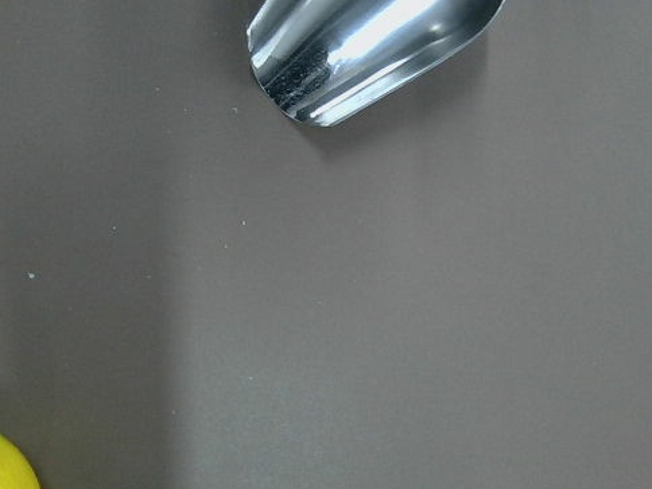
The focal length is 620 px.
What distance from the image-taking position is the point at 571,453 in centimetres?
36.9

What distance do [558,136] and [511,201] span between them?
0.152 feet

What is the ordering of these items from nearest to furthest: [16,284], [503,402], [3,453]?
[3,453] < [16,284] < [503,402]

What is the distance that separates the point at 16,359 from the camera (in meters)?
0.343

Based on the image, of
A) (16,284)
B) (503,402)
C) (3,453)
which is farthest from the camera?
(503,402)

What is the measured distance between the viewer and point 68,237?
34.1 cm

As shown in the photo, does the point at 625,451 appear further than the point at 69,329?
Yes

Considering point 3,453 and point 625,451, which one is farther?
point 625,451

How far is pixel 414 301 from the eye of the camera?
35.6 centimetres

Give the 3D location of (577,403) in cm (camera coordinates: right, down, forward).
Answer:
(14.6, 9.2, 36.7)

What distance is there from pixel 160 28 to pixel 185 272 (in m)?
0.135

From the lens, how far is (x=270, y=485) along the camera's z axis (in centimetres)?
35.8

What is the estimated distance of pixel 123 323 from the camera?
1.135ft

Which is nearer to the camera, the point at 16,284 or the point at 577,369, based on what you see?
the point at 16,284

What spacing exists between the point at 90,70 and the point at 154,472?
0.736ft

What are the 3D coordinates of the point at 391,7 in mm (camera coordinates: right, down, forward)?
(34, -124, 320)

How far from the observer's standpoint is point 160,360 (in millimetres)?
349

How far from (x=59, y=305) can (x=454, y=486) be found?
0.245m

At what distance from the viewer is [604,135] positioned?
35.7cm

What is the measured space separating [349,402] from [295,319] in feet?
0.184

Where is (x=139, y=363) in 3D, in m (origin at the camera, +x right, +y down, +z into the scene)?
(-0.103, 0.065, 0.348)

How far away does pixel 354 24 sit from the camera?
0.320m

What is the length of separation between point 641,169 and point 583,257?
0.062 meters
